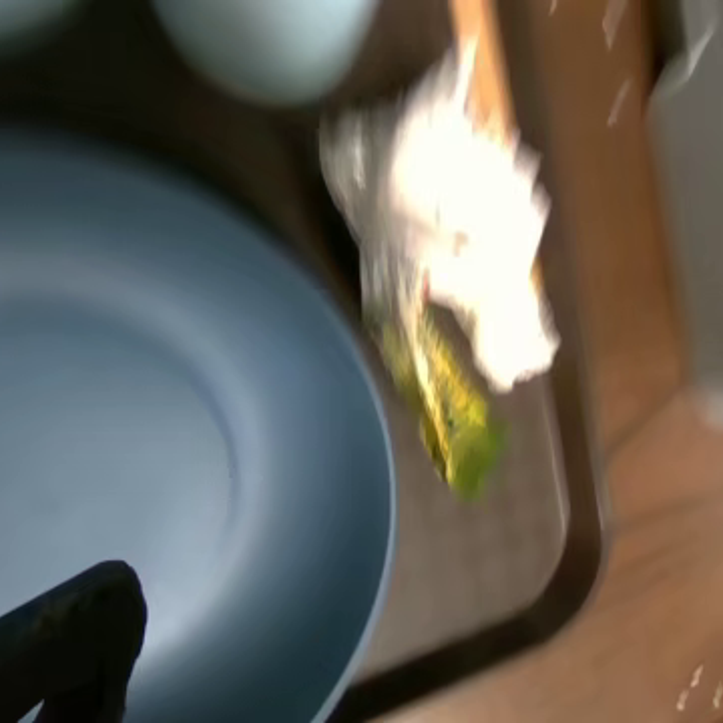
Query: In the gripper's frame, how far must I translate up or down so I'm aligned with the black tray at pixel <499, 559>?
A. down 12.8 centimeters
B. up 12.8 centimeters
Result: A.
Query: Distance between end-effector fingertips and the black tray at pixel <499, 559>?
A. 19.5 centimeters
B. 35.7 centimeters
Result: A.
